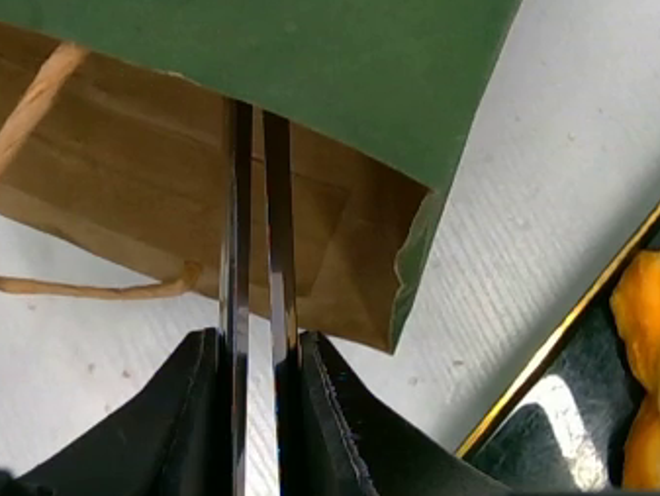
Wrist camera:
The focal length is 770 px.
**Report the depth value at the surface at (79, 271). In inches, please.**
About 12.5 inches.

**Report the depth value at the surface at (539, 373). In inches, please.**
About 11.7 inches.

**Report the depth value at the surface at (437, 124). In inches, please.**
About 5.3 inches.

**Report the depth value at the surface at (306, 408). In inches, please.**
About 4.3 inches.

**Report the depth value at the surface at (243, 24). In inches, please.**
About 5.1 inches.

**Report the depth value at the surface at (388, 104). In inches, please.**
About 5.2 inches.

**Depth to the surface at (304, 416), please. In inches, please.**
About 4.4 inches.

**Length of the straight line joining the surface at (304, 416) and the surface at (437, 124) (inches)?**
About 2.2 inches.

